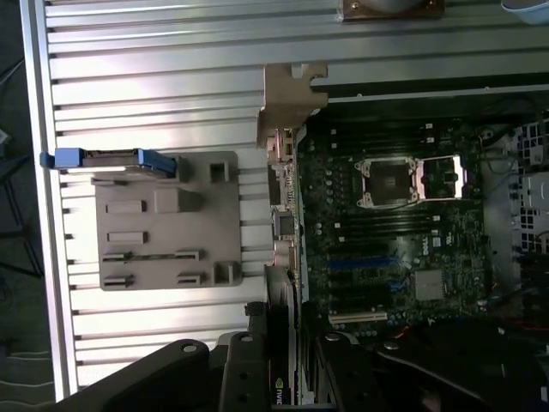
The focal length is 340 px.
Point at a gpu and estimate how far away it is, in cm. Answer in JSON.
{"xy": [282, 336], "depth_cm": 13.7}
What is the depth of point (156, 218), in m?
0.516
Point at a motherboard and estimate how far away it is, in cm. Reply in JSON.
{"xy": [386, 233], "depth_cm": 50.7}
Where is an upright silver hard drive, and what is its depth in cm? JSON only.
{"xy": [107, 158], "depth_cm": 36.6}
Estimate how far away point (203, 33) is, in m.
0.521
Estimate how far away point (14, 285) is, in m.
1.367
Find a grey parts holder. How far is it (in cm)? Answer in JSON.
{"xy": [167, 219], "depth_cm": 51.7}
